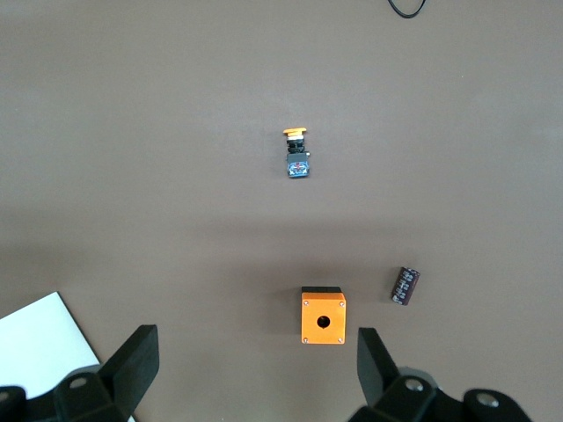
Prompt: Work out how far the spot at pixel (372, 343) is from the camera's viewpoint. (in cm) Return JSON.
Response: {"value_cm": 13.0}

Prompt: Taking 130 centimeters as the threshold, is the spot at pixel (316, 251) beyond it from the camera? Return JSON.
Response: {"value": false}

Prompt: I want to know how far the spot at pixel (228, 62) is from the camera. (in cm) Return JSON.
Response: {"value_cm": 56.8}

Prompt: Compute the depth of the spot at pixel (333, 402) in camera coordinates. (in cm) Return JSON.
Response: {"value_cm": 64.9}

